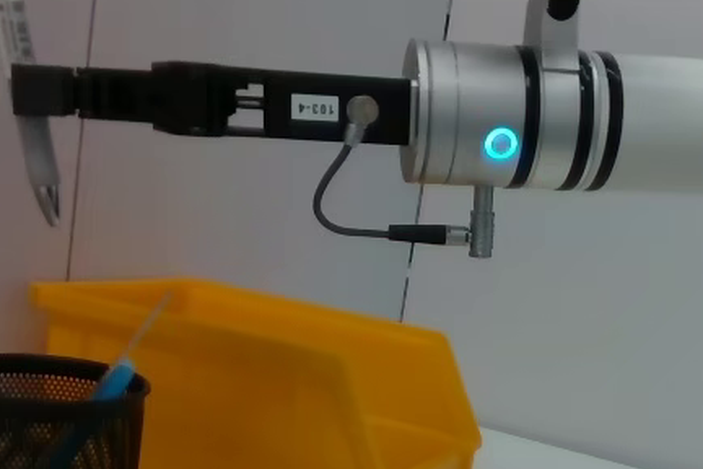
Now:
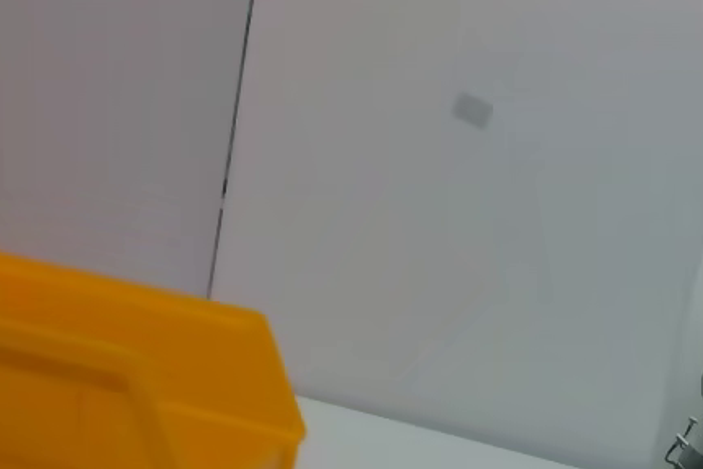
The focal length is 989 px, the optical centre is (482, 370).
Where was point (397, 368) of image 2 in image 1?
[570, 402]
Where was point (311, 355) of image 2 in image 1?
[490, 390]
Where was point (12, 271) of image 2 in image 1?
[238, 300]
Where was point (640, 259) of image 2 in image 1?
out of view
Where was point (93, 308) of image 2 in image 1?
[303, 331]
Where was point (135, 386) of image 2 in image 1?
[338, 383]
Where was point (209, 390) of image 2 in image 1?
[398, 402]
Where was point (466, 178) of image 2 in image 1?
[636, 221]
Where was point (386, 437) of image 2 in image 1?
[558, 464]
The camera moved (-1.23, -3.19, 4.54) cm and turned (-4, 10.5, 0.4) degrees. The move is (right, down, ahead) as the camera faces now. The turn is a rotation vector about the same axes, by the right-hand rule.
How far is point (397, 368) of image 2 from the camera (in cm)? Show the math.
Same point in image 1: (570, 402)
Lens distortion: small
Corrected for the turn = (570, 402) rotated by (4, -10.5, -0.4) degrees = (388, 333)
Shift in y = 333 - 368 = -35 px
Pixels from centre = 333 - 370 = -37 px
Depth = (focal length * move down - pixels from centre * move ahead) / shift = (989 * (-3.19) - (-37) * 4.54) / (-35) = (-3154.91 - (-167.98)) / (-35) = -2986.93 / (-35) = 85.3 cm
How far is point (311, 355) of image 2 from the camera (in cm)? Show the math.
Same point in image 1: (490, 390)
Lens distortion: small
Corrected for the turn = (490, 390) rotated by (4, -10.5, -0.4) degrees = (307, 321)
Shift in y = 321 - 355 = -34 px
Pixels from centre = 321 - 370 = -49 px
Depth = (focal length * move down - pixels from centre * move ahead) / shift = (989 * (-3.19) - (-49) * 4.54) / (-34) = (-3154.91 - (-222.46)) / (-34) = -2932.45 / (-34) = 86.2 cm
